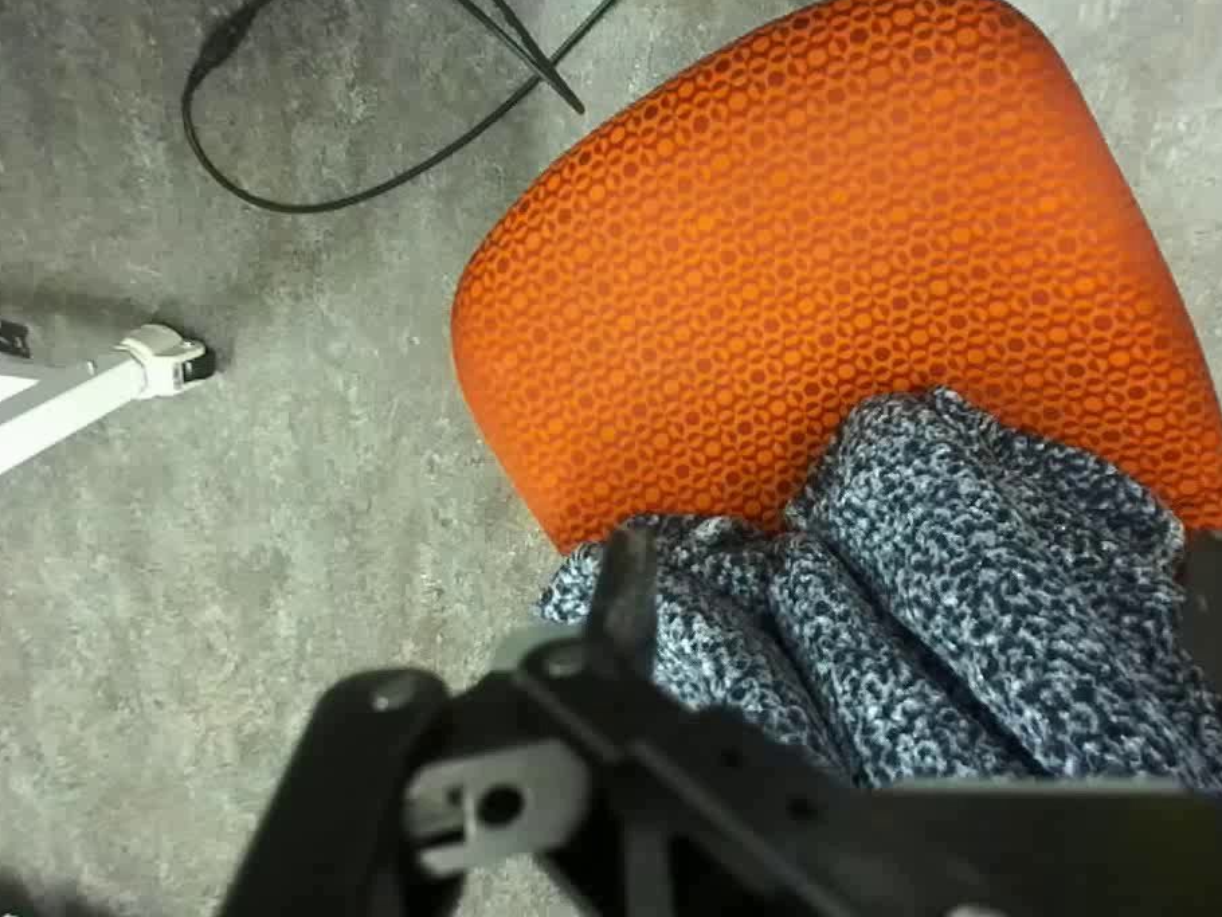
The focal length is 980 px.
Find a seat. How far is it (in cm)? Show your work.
Position in the image: (837, 230)
Edge pixels: (466, 270), (1159, 255)
Apparent size = √((1159 − 466)² + (270 − 255)²) = 693 px
True size ≈ 51.7 cm
Depth = focal length × true size / apparent size = 980 × 51.7 / 693 = 73.1 cm
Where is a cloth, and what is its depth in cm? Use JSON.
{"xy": [932, 637], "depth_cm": 53.9}
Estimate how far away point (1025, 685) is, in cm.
46.5
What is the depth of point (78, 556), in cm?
157.2
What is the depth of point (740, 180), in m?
0.707
